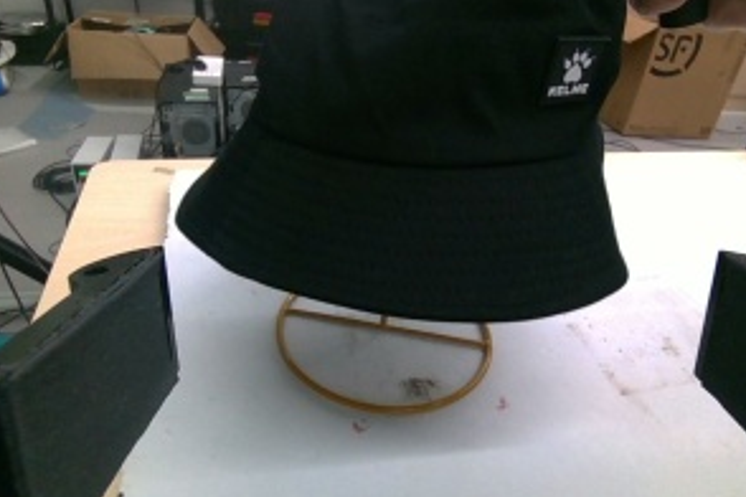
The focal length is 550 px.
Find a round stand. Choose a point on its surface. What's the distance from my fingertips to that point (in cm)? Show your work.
Where the fingertips would meet: at (427, 277), depth ≈ 11.4 cm
Round stand: at (414, 386), depth ≈ 37.3 cm
Ahead = object depth − fingertip depth = 37.3 − 11.4 = 25.9 cm
Right of the fingertips ≈ 1.3 cm
Down from the fingertips ≈ 9.1 cm
Distance = √(ahead² + right² + down²) = √(25.9² + 1.3² + 9.1²) = 27.5 cm
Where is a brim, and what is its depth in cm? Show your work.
Position in the image: (458, 244)
Opposite edges: (397, 316), (404, 169)
Apparent span = √((404 − 397)² + (316 − 169)²) = 147 px
Actual span ≈ 6.4 cm
Depth = focal length × actual span ÷ apparent span = 550 × 6.4 ÷ 147 = 23.9 cm
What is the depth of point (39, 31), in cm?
270.3
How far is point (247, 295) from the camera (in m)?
0.436
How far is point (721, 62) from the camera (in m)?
2.574
